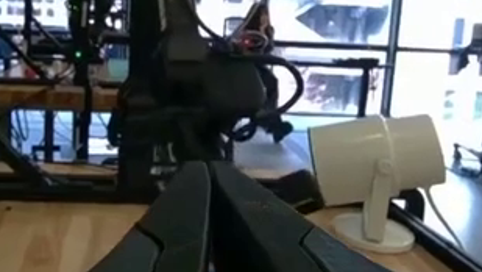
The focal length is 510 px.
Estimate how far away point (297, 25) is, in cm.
432.5
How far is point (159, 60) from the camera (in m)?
0.539
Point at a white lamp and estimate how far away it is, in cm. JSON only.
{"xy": [376, 160], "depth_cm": 61.4}
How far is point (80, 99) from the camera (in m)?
1.719
